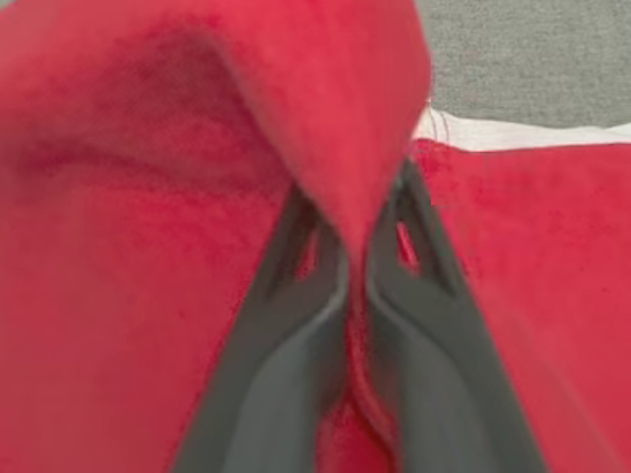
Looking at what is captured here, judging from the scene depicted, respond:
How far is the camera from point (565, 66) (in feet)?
1.022

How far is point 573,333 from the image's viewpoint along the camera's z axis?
9.02 inches

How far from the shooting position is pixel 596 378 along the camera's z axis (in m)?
0.227

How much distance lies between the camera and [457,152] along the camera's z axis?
9.50 inches

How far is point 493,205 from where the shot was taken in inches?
9.26
